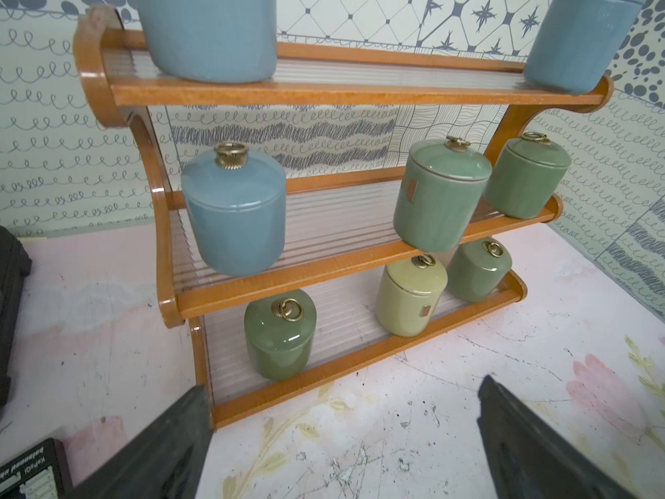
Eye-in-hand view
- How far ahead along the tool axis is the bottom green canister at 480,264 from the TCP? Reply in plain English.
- The bottom green canister at 480,264 lies ahead of the gripper tips, along the gripper axis, by 0.278 meters.
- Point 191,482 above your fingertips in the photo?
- No.
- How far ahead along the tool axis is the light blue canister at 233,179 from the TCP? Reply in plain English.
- The light blue canister at 233,179 lies ahead of the gripper tips, along the gripper axis, by 0.132 meters.
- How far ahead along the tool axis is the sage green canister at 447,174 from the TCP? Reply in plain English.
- The sage green canister at 447,174 lies ahead of the gripper tips, along the gripper axis, by 0.182 meters.
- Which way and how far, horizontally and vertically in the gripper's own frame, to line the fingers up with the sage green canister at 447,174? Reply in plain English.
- Aligning the claw with the sage green canister at 447,174 in gripper coordinates takes 0.089 meters right and 0.028 meters up.
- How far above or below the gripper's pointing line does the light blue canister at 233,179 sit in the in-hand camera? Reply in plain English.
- For the arm to point straight at the light blue canister at 233,179, its up/down shift in the gripper's own frame is 0.036 meters up.
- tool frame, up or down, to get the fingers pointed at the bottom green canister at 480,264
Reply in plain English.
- In the gripper frame, the vertical direction toward the bottom green canister at 480,264 is down.
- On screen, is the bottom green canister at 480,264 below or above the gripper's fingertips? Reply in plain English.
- In the picture, the bottom green canister at 480,264 is above the gripper's fingertips.
